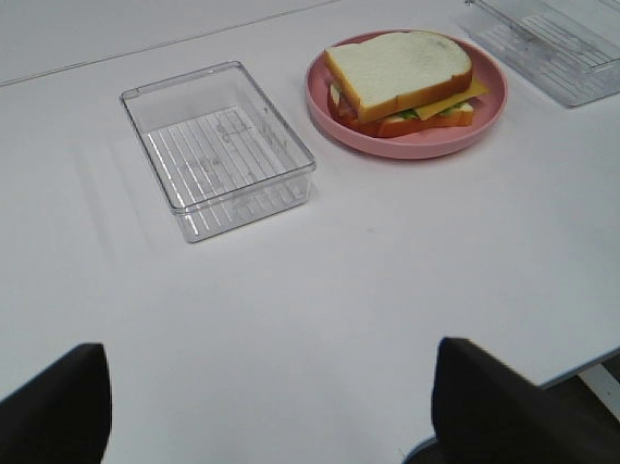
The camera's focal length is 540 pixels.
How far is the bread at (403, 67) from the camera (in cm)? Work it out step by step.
True span ≈ 13.5 cm
Opposite edges: (339, 87), (461, 49)
Apparent span = √((461 − 339)² + (87 − 49)²) = 128 px
Distance = focal length × true span ÷ apparent span = 540 × 13.5 ÷ 128 = 57.0 cm
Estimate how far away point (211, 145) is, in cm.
56.3
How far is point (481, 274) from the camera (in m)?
0.439
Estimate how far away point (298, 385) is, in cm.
38.2
